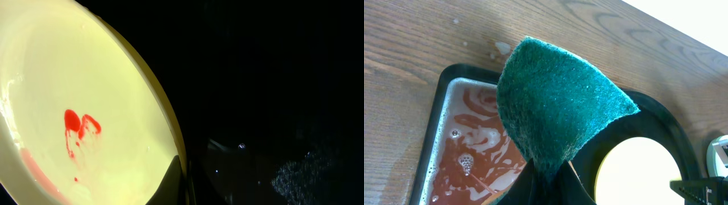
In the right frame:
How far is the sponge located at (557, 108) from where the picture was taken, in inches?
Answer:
3.3 in
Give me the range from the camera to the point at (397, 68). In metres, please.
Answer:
0.240 m
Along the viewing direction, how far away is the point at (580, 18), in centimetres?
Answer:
42.1 cm
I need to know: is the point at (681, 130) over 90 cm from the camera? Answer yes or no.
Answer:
no
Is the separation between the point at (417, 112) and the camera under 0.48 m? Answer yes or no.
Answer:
yes
